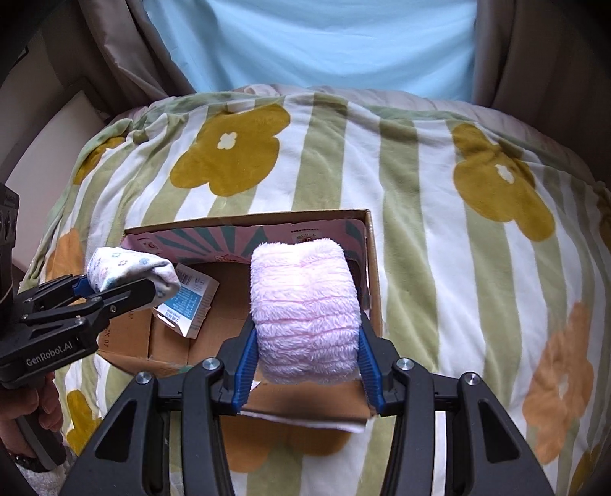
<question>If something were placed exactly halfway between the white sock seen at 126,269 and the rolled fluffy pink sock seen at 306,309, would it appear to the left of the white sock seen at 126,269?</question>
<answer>no</answer>
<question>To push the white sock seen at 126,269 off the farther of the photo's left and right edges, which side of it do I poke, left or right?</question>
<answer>left</answer>
